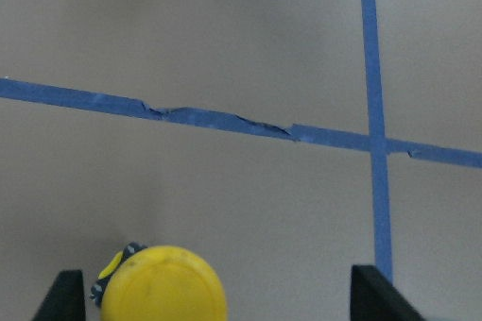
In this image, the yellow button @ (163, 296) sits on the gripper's left.
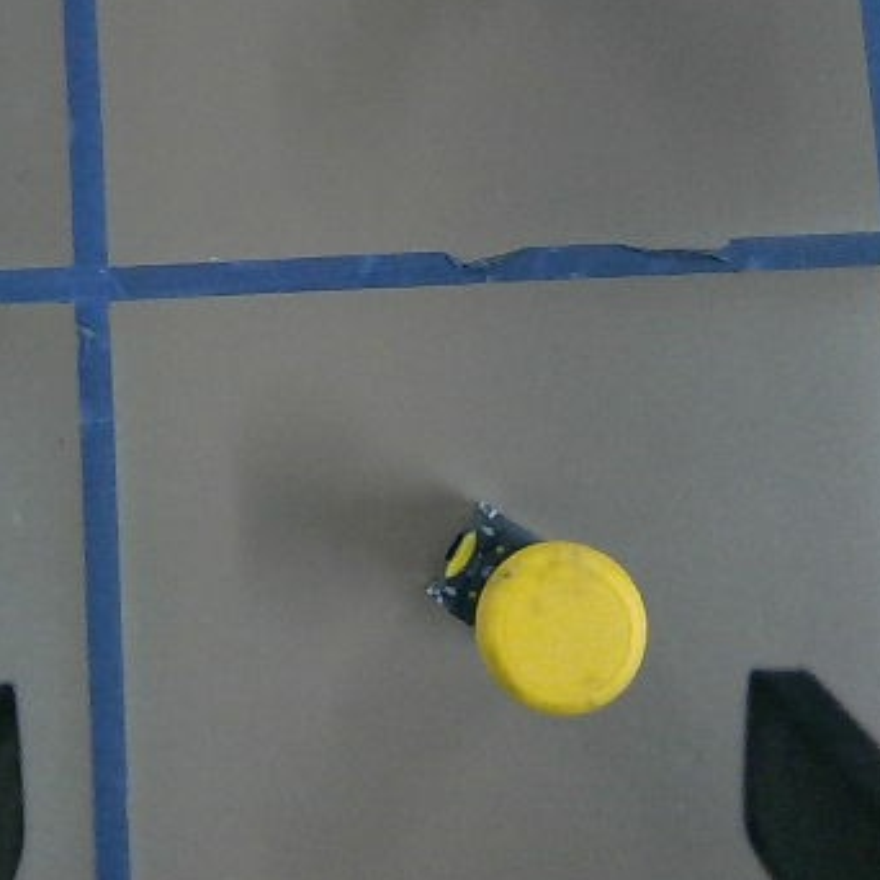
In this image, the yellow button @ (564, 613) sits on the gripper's right.
